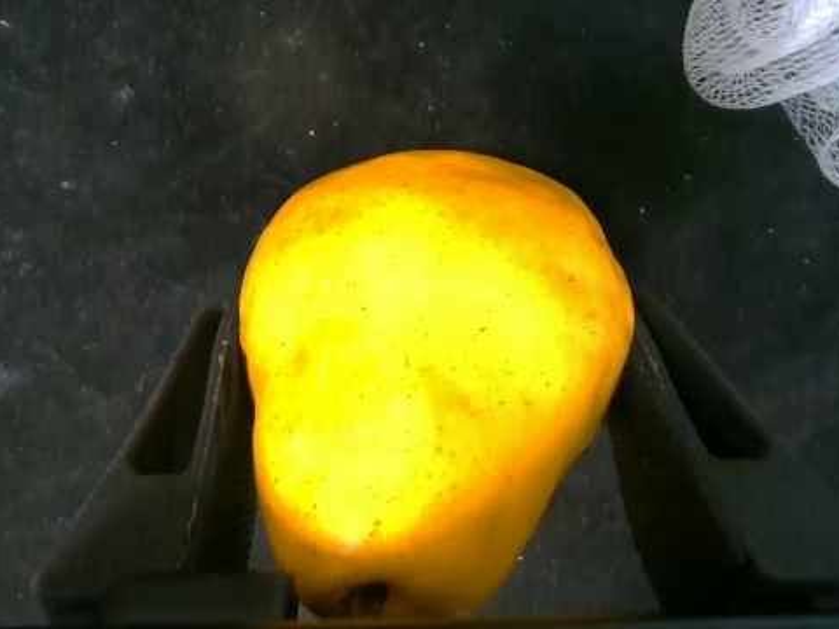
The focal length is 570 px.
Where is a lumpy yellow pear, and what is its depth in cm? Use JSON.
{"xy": [430, 374], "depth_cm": 7.2}
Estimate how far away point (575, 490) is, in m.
0.163
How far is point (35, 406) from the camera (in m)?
0.139
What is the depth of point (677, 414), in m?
0.082
